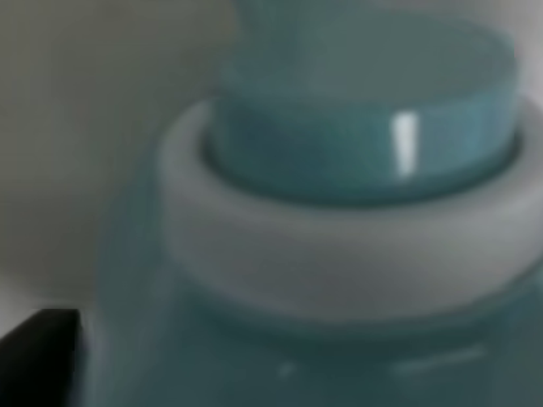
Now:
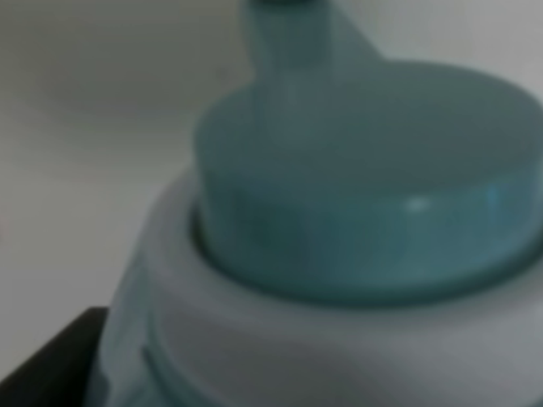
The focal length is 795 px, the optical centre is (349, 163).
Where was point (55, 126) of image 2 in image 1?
out of view
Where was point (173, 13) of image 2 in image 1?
out of view
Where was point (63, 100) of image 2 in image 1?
out of view
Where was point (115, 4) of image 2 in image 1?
out of view
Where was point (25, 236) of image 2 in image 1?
out of view
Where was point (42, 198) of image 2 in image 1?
out of view
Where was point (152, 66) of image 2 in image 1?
out of view
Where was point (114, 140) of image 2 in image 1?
out of view
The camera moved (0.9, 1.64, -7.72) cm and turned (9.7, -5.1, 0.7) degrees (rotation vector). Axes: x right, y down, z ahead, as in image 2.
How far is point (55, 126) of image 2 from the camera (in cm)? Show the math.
Same point in image 1: out of view, so can't triangulate
Depth by eye ≈ 20.3 cm
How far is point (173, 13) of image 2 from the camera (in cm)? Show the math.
Same point in image 1: out of view, so can't triangulate
Depth by eye ≈ 19.6 cm
